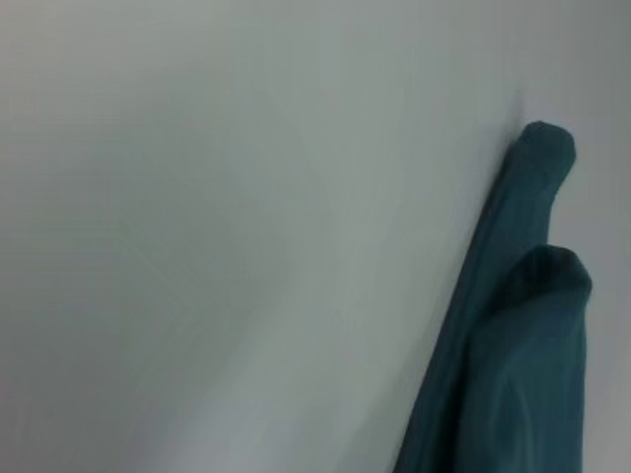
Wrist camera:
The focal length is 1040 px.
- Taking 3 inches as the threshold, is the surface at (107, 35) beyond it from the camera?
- yep
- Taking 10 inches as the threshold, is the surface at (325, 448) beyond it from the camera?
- nope
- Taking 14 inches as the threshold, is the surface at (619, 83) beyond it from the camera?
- yep
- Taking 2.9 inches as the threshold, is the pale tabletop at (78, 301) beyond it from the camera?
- yep
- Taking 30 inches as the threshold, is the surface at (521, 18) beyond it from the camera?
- nope
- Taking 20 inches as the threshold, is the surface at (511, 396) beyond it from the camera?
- nope
